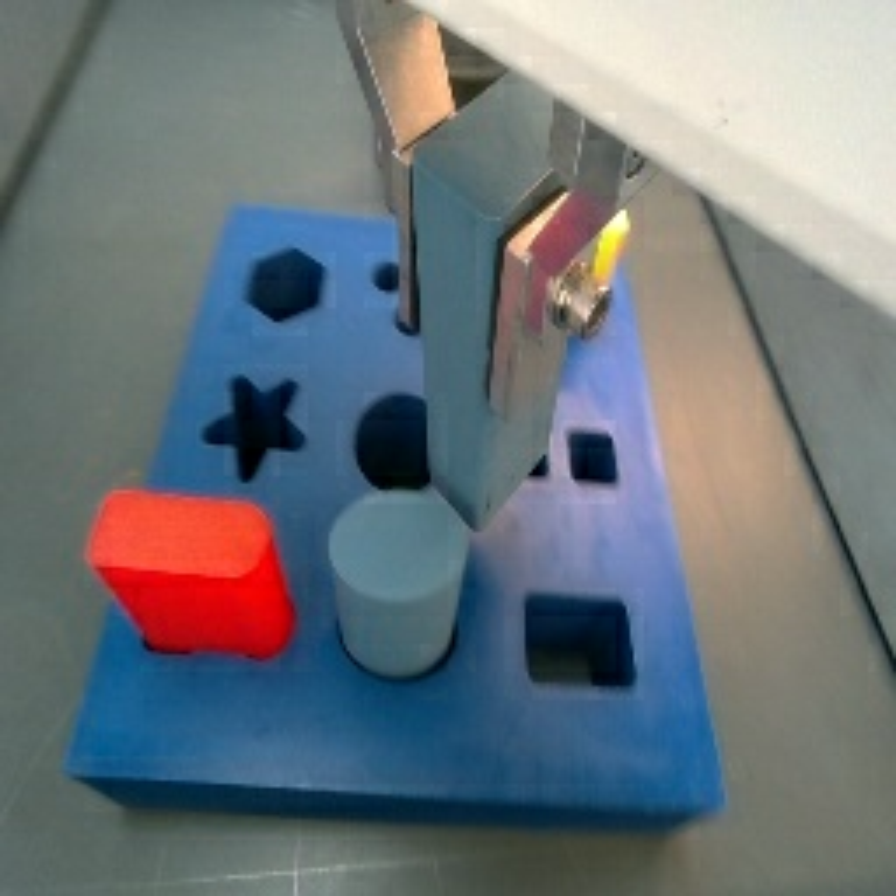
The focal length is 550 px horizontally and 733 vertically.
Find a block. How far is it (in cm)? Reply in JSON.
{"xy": [190, 575], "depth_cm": 16.2}
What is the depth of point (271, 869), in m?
0.215
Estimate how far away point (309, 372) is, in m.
0.263
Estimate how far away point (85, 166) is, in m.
0.394
